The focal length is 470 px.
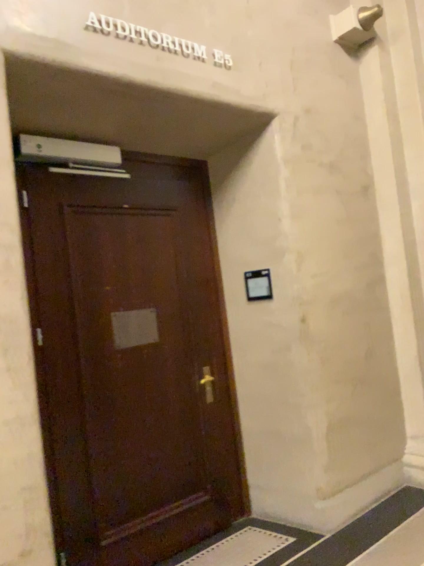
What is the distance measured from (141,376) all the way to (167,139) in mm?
1499

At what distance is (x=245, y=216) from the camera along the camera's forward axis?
3.24 metres

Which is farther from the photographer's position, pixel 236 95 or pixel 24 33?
pixel 236 95

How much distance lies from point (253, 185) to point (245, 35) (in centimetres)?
93

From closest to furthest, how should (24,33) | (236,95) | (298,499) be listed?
1. (24,33)
2. (236,95)
3. (298,499)

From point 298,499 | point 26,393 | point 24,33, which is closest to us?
point 26,393

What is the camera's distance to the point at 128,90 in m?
2.43

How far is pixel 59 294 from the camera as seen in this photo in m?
2.65

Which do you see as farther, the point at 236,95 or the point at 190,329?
the point at 190,329

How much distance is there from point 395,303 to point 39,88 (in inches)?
113

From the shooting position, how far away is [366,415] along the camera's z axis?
11.2 ft

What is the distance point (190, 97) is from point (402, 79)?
193cm

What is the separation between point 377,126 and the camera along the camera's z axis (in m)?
3.63

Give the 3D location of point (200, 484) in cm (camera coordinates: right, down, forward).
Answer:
(-8, 134, 313)

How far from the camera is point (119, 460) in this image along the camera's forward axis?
2768 millimetres

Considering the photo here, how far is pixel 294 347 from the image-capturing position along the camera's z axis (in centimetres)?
307

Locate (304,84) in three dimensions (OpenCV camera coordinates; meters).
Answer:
(0.64, -1.37, 3.30)

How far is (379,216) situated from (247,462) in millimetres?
2073

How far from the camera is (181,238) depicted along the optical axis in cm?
322

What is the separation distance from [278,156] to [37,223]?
155 cm

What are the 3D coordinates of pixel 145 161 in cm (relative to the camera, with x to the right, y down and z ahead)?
(-44, -79, 312)

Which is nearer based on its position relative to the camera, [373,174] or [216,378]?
[216,378]

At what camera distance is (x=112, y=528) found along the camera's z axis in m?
2.70
